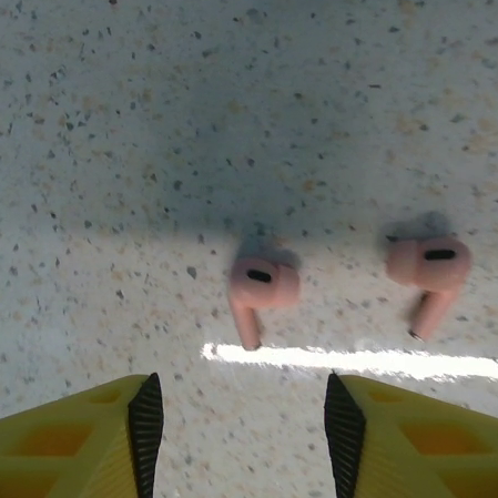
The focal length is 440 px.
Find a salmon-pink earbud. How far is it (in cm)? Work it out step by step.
Pixel: (261, 284)
Endpoints: (230, 304), (293, 304)
Span in the image = 293 - 230 = 63 px
Real span ≈ 1.9 cm
Depth = focal length * real span / span in the image = 440 * 1.9 / 63 = 13.3 cm
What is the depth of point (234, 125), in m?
0.130
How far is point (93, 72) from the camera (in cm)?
13.4
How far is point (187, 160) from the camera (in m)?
0.135
